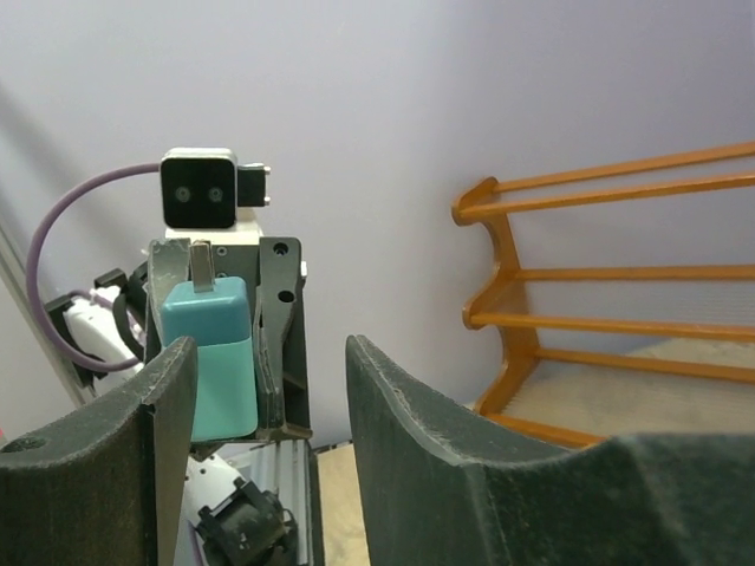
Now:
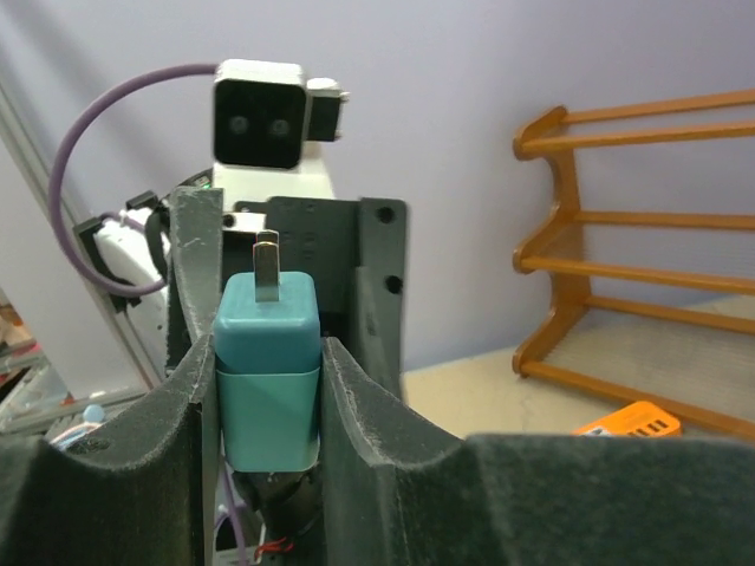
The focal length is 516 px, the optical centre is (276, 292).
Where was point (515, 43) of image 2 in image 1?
[446, 124]
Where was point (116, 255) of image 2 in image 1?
[86, 332]
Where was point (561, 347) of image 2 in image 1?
[518, 399]
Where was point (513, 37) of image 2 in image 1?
[443, 119]
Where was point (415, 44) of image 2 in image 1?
[357, 127]
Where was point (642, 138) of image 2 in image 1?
[561, 202]
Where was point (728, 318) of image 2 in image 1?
[662, 361]
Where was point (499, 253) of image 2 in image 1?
[449, 313]
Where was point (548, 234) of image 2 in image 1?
[493, 292]
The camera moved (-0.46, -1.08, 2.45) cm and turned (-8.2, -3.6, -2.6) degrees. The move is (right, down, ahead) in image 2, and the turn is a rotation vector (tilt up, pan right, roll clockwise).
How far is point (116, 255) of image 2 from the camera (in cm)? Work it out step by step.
In image 1: (86, 332)
Lens distortion: small
With the camera's turn undone = (86, 332) rotated by (8.2, 3.6, 2.6) degrees = (122, 250)
Disparity in x = 122 - 116 = 6 px, too small to triangulate
Estimated depth: about 49.2 cm
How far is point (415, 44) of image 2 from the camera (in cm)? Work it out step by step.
In image 1: (357, 127)
Lens distortion: small
With the camera's turn undone = (357, 127) rotated by (8.2, 3.6, 2.6) degrees = (406, 43)
Disparity in x = 406 - 415 = -9 px, too small to triangulate
Estimated depth: about 62.2 cm
